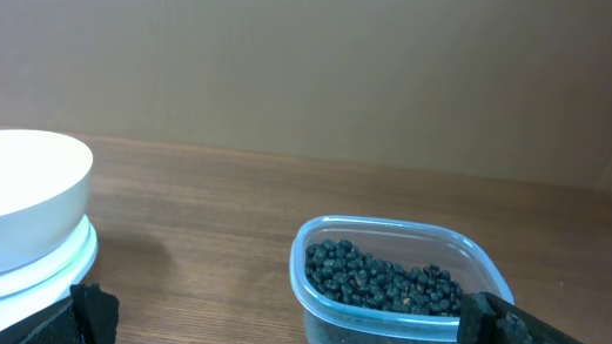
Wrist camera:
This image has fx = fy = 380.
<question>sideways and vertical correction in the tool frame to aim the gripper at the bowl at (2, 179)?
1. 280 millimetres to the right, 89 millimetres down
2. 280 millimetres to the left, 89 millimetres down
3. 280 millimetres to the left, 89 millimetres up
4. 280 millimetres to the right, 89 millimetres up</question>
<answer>2. 280 millimetres to the left, 89 millimetres down</answer>
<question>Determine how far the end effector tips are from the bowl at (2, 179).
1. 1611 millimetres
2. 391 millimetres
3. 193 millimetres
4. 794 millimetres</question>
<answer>2. 391 millimetres</answer>
